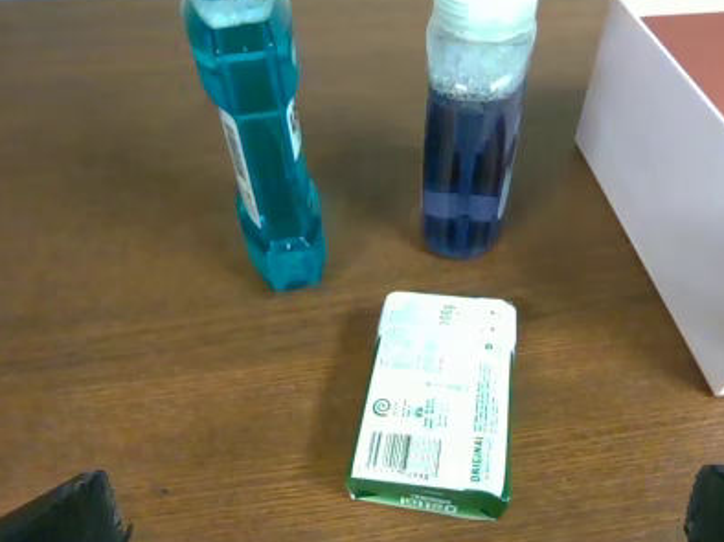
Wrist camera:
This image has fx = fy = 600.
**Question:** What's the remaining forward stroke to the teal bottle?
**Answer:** 144 millimeters

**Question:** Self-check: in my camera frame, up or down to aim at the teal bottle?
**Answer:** up

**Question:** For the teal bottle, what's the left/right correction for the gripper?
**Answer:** left: 57 millimeters

